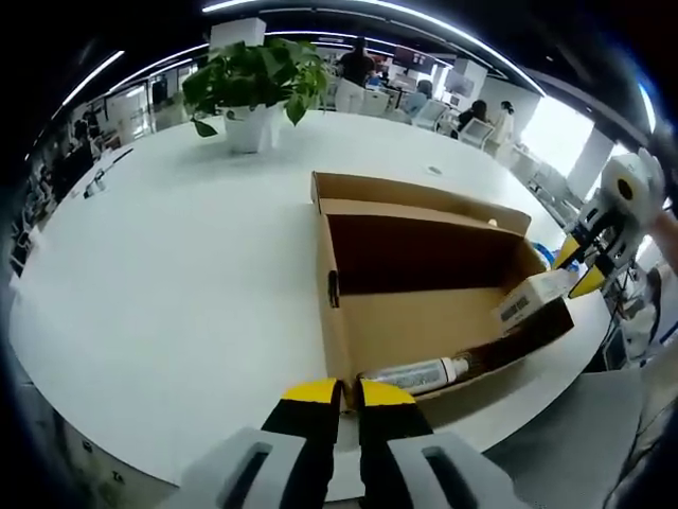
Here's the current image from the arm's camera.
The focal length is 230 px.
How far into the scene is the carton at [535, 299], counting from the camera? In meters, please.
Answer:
0.13 m from the camera.
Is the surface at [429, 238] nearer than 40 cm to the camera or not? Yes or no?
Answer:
Yes.
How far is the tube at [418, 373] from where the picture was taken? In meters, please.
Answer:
It's about 0.18 m away.
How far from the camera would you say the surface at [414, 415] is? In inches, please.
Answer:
It's about 3 in away.
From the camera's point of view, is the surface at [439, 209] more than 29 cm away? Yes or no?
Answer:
Yes.
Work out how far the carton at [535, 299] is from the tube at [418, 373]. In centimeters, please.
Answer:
12 cm
